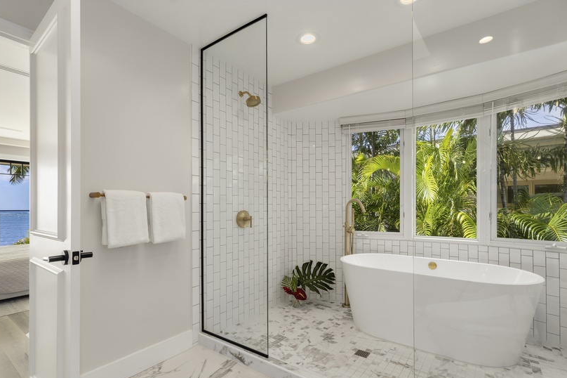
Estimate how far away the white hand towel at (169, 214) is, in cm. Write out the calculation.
Edge pixels: (167, 192), (167, 242)
Actual span ≈ 36.2 cm
Apparent span = 242 − 192 = 50 px
Focal length ≈ 300 px
Distance = focal length × actual span ÷ apparent span = 300 × 36.2 ÷ 50 = 217.2 cm
